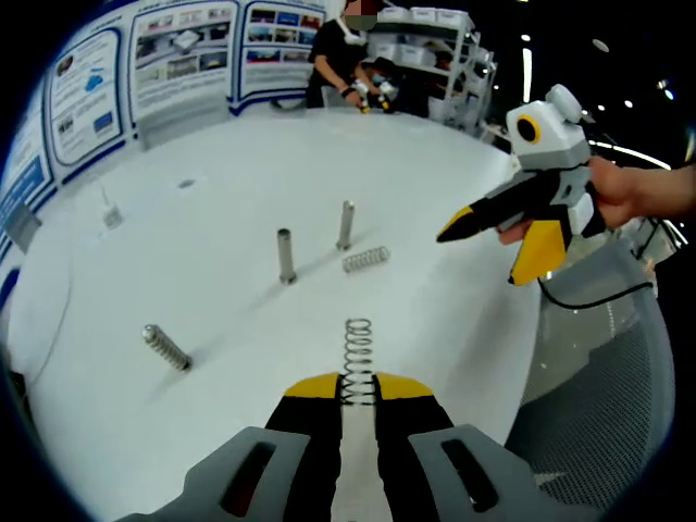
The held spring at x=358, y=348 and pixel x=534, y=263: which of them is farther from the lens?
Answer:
The held spring at x=358, y=348
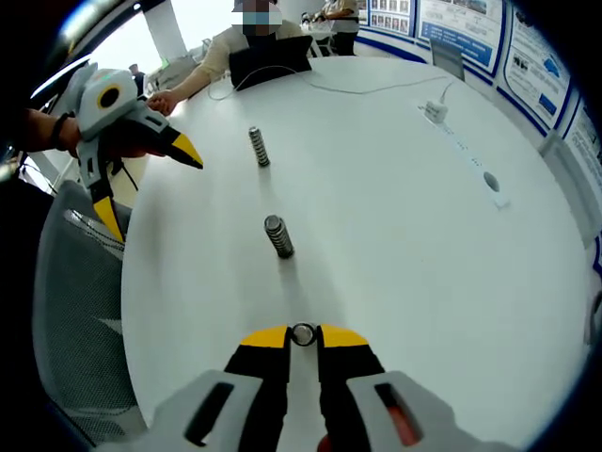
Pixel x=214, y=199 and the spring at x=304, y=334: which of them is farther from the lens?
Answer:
Pixel x=214, y=199
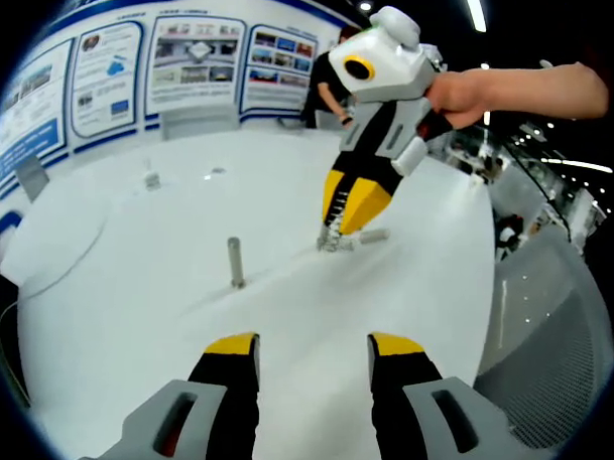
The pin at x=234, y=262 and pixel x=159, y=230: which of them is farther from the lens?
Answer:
Pixel x=159, y=230
